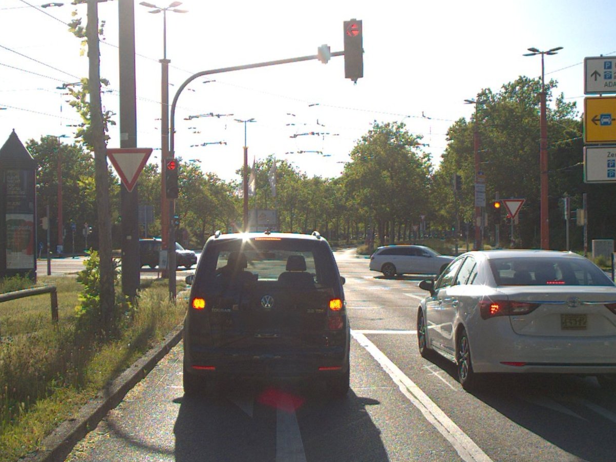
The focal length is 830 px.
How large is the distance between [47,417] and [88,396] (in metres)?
1.01

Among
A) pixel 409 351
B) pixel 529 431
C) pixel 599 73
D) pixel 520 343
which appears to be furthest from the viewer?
pixel 599 73

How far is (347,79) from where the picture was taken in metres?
17.2

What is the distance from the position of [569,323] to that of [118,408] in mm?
4452

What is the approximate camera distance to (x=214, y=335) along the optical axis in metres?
8.06

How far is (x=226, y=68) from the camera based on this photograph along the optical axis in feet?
57.9

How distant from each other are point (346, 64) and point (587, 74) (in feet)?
29.6

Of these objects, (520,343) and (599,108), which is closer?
(520,343)

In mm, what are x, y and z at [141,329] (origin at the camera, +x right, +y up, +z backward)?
(-2583, -1447, -12670)

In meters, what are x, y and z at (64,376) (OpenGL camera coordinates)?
(-2.45, -1.40, -8.22)

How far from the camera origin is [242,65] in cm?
1766

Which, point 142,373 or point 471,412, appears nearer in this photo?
point 471,412

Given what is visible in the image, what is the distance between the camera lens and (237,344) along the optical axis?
26.1 feet

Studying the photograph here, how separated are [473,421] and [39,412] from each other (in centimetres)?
370

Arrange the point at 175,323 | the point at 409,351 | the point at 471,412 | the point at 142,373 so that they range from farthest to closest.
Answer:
the point at 175,323
the point at 409,351
the point at 142,373
the point at 471,412

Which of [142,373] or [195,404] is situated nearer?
[195,404]

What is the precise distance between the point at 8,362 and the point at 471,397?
187 inches

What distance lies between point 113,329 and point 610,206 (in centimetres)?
6450

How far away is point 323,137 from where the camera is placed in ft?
120

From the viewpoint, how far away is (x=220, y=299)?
7.95m

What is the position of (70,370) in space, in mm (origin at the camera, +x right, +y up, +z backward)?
(-2404, -1342, -8256)

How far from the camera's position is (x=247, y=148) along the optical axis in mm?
79358

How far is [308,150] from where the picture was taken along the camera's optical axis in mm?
36782
